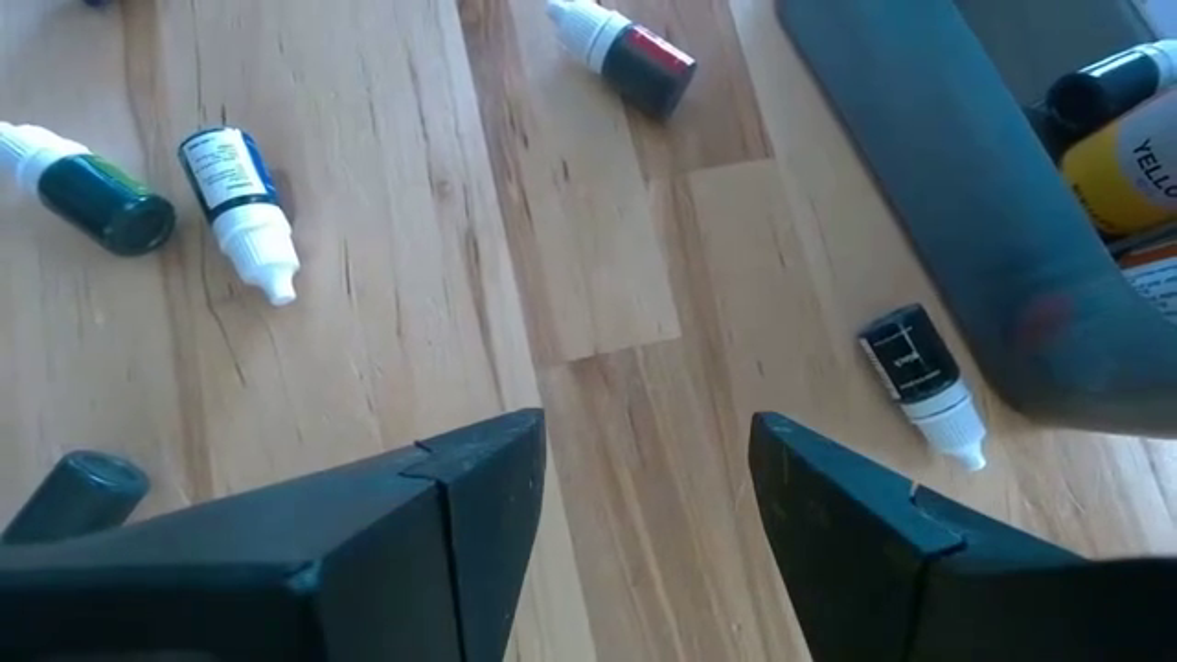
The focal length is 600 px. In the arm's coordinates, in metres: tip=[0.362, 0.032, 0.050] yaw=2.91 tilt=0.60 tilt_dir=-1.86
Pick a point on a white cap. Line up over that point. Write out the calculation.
White cap: at (251, 228)
Going straight down, the gripper lands at: (629, 445)
Offset right in the picture ≈ -0.100 m
Offset up in the picture ≈ 0.054 m
Picture right, in the arm's axes = (cos(yaw), sin(yaw)) = (cos(2.91), sin(2.91)) = (-0.973, 0.230)
Picture up, in the arm's axes = (-sin(yaw), cos(yaw)) = (-0.230, -0.973)
Move = offset right × picture right + offset up × picture up = -0.100 × (-0.973, 0.230) + 0.054 × (-0.230, -0.973) = (0.085, -0.076) m
Goal = tip + move = (0.362, 0.032) + (0.085, -0.076) = (0.447, -0.044) m
Length of the move = √(0.085² + (-0.076)²) = 0.114 m
Lined up before moving (within 0.02 m)? 0.114 ≥ 0.02, so no
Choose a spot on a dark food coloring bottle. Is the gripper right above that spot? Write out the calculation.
Dark food coloring bottle: at (70, 177)
Going straight down, the gripper lands at: (629, 445)
Offset right in the picture ≈ -0.144 m
Offset up in the picture ≈ 0.065 m
Picture right, in the arm's axes = (cos(yaw), sin(yaw)) = (cos(2.91), sin(2.91)) = (-0.973, 0.230)
Picture up, in the arm's axes = (-sin(yaw), cos(yaw)) = (-0.230, -0.973)
Move = offset right × picture right + offset up × picture up = -0.144 × (-0.973, 0.230) + 0.065 × (-0.230, -0.973) = (0.125, -0.096) m
Goal = tip + move = (0.362, 0.032) + (0.125, -0.096) = (0.487, -0.064) m
Length of the move = √(0.125² + (-0.096)²) = 0.158 m
Lined up (within 0.02 m)? 0.158 ≥ 0.02, so no
